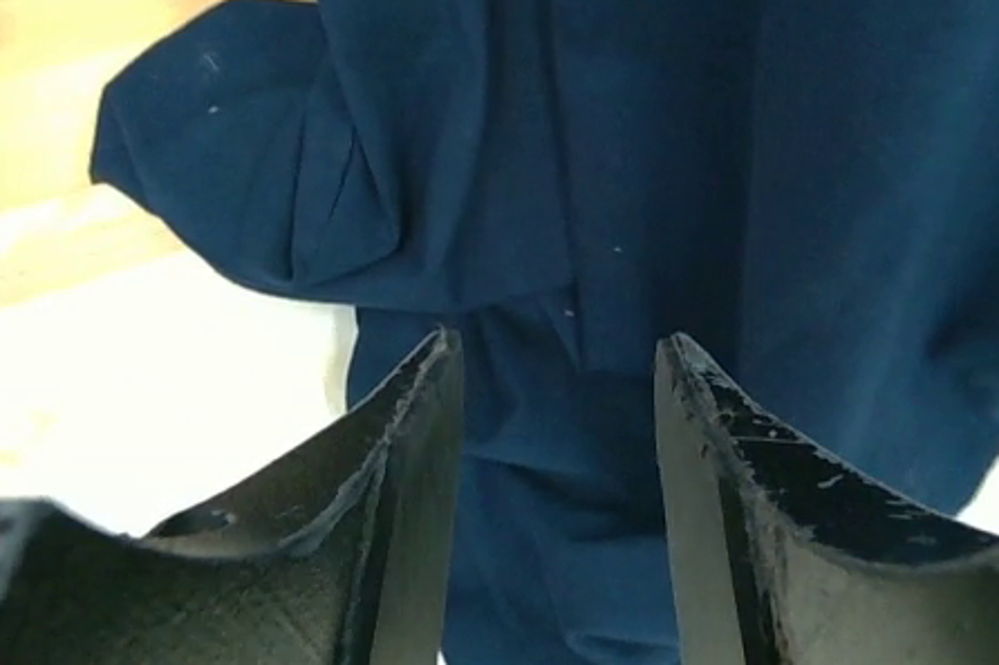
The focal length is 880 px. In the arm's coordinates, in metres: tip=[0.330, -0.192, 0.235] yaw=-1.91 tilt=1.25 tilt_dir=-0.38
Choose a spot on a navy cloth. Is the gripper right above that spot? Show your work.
Navy cloth: at (816, 41)
Where the gripper would land: (503, 482)
Offset right in the picture: about 0.054 m
Offset up in the picture: about 0.070 m
Picture right, in the arm's axes = (cos(yaw), sin(yaw)) = (cos(-1.91), sin(-1.91)) = (-0.333, -0.943)
Picture up, in the arm's axes = (-sin(yaw), cos(yaw)) = (0.943, -0.333)
Move = offset right * picture right + offset up * picture up = 0.054 * (-0.333, -0.943) + 0.070 * (0.943, -0.333) = (0.048, -0.074) m
Target = tip + move = (0.330, -0.192) + (0.048, -0.074) = (0.378, -0.266) m
Length of the move = sqrt(0.048^2 + (-0.074)^2) = 0.088 m
Lined up (within 0.02 m)? 0.088 >= 0.02, so no
